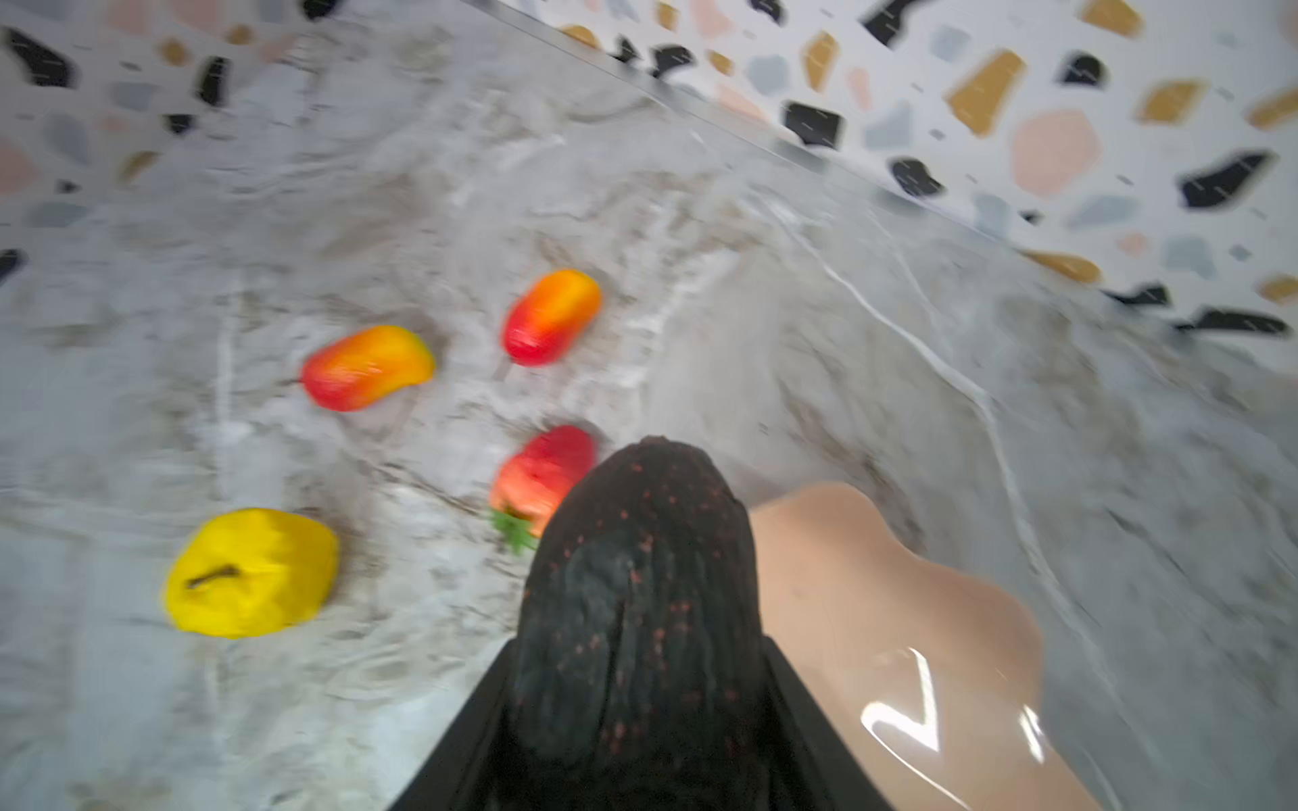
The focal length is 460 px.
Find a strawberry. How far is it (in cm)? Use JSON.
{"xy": [543, 471], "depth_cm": 26.8}
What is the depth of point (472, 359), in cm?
34.2
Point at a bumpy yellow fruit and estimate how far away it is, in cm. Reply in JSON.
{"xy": [250, 581], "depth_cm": 23.6}
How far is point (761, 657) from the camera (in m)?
0.077
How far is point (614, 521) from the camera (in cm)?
7.4
